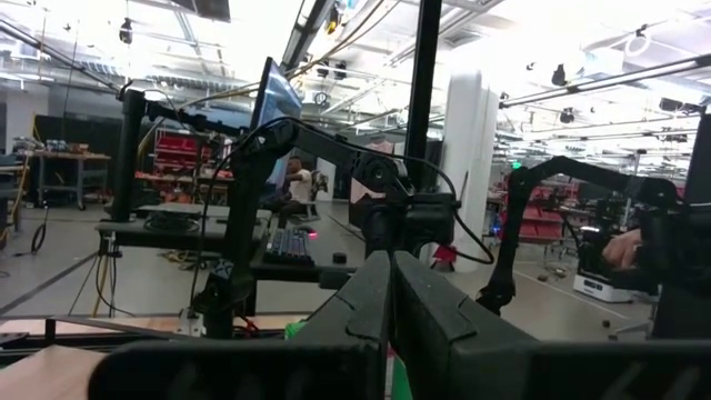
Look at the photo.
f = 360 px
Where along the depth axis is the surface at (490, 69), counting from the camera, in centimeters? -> 407.8 cm
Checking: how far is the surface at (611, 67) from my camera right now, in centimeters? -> 402.6 cm
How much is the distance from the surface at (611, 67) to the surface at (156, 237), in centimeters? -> 485.2 cm
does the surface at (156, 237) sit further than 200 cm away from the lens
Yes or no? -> no
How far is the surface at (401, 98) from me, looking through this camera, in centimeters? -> 523.4 cm
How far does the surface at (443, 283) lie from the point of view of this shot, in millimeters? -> 81 mm
